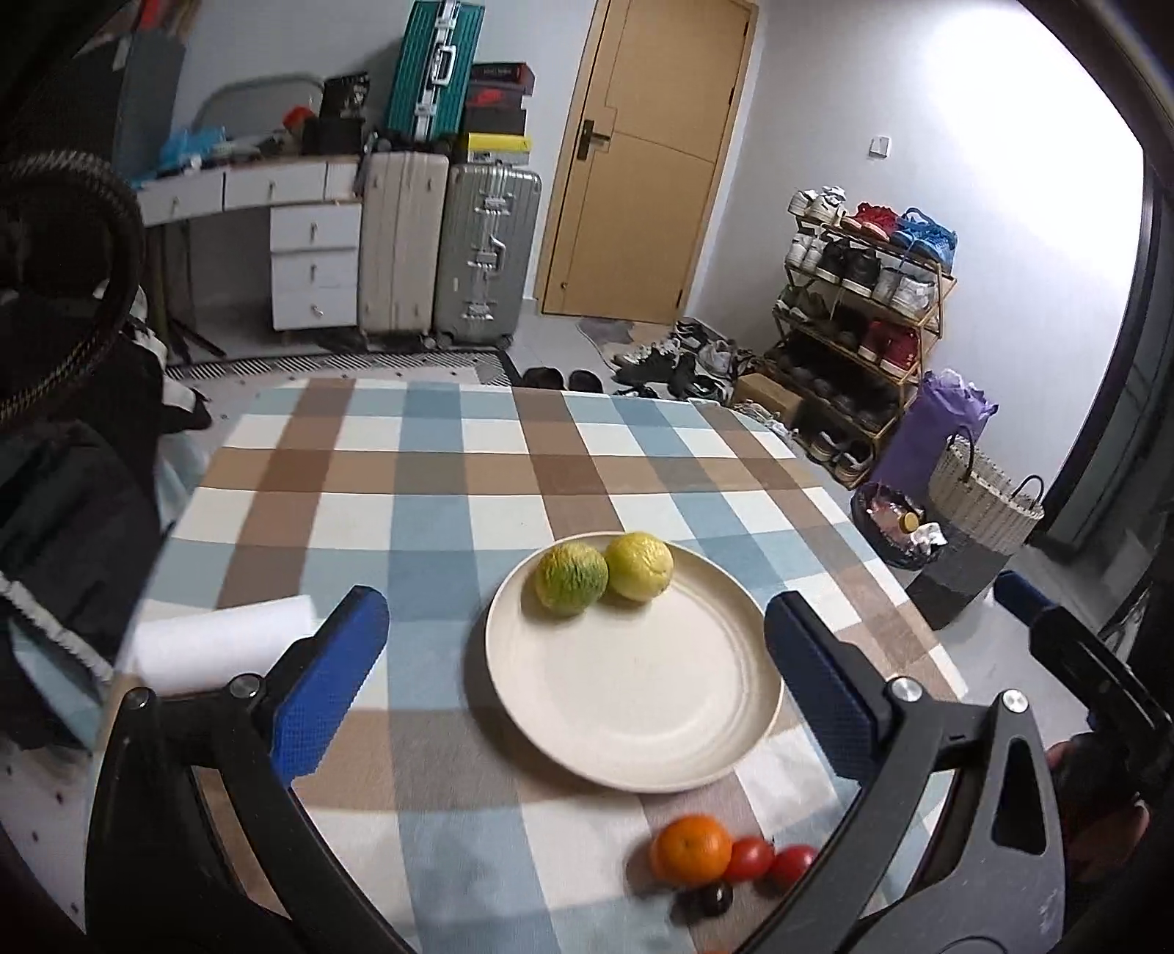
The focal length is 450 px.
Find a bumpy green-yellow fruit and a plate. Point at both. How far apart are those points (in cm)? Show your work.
Bumpy green-yellow fruit: pixel (572, 571), depth ~ 28.1 cm
Plate: pixel (654, 697), depth ~ 25.7 cm
Difference across the image ~ 9.6 cm
Depth difference = 28.1 - 25.7 = 2.4 cm
Total distance = sqrt(difference across the image**2 + depth difference**2) = sqrt(9.6**2 + 2.4**2) = 9.9 cm
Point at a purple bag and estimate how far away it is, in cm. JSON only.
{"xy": [947, 405], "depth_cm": 104.6}
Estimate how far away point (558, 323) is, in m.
2.379
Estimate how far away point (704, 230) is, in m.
2.462
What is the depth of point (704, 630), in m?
0.308
